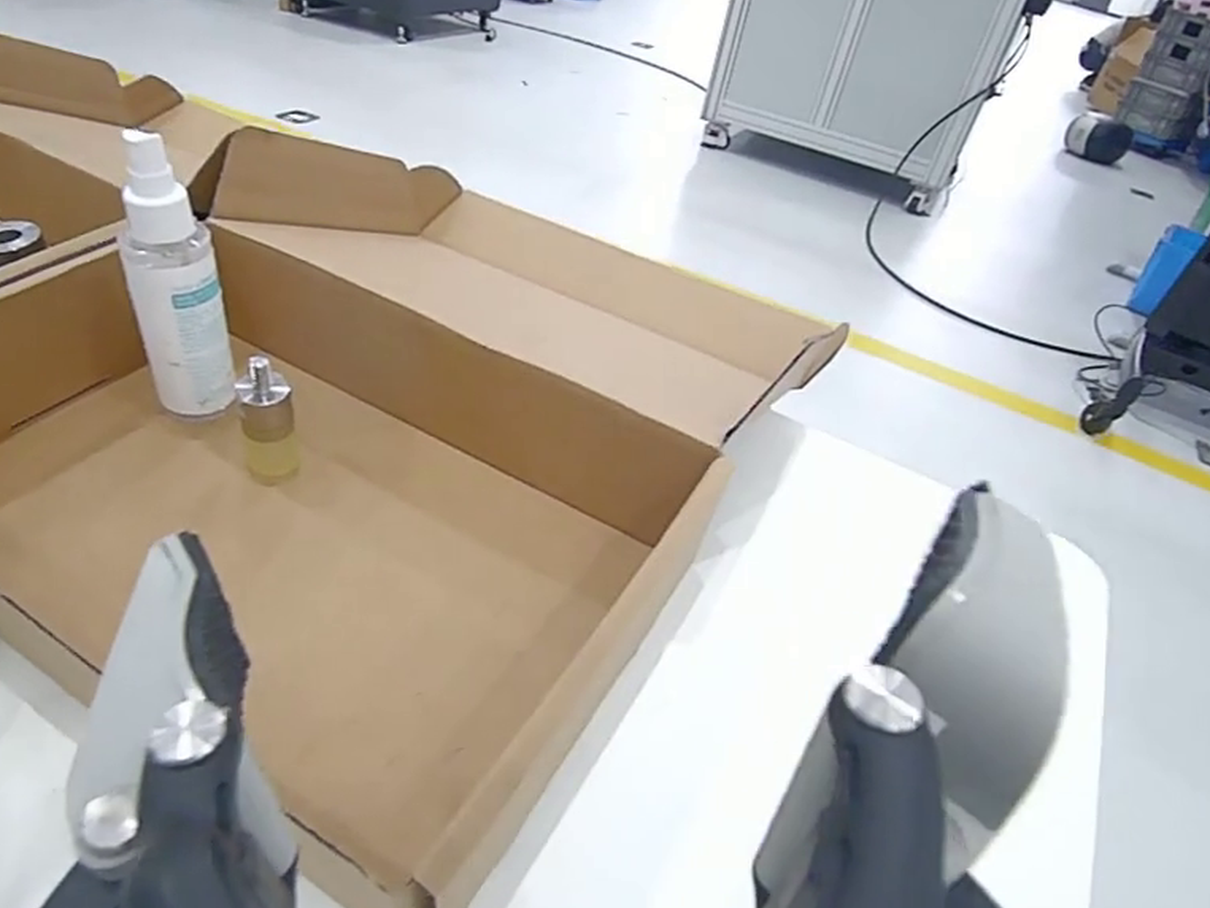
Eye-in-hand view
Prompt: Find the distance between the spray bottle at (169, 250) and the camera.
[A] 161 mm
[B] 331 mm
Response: B

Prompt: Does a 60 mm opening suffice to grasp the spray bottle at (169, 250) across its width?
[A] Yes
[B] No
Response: A

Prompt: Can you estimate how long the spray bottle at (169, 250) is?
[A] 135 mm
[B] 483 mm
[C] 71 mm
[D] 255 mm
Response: A

